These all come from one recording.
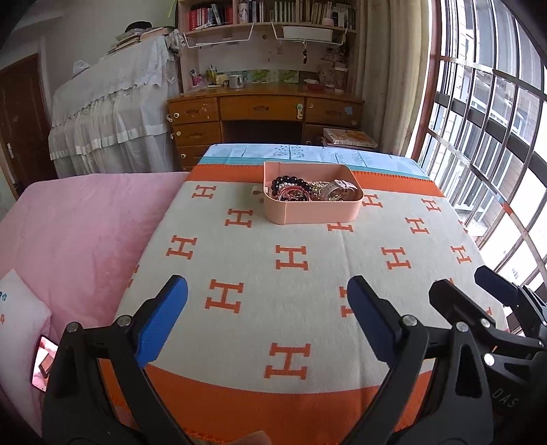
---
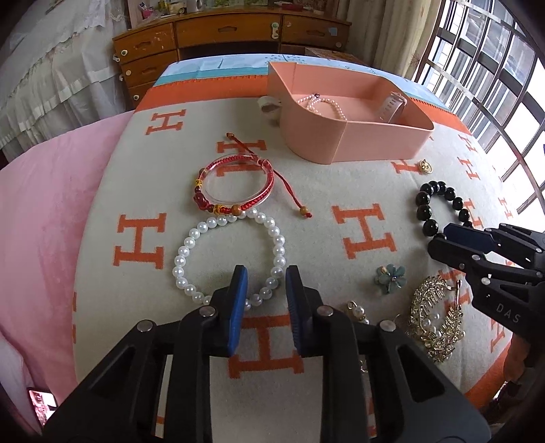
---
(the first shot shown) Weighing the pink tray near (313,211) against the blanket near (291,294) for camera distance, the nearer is the blanket.
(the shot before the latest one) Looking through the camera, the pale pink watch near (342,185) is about 34 cm away.
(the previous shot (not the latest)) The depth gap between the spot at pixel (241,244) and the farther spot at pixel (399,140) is 37 cm.
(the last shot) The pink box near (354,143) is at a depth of 17 cm.
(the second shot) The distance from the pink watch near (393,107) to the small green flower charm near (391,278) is 17 cm.
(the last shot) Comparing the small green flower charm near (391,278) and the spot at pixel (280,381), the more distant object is the small green flower charm near (391,278).
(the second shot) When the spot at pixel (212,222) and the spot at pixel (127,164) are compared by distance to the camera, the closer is the spot at pixel (212,222).
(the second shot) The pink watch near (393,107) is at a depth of 17 cm.
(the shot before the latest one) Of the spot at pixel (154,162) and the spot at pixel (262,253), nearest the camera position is the spot at pixel (262,253).
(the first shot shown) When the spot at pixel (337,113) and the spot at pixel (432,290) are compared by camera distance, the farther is the spot at pixel (337,113).
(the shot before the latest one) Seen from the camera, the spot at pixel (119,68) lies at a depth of 94 cm.
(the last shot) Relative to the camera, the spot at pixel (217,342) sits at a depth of 6 cm.
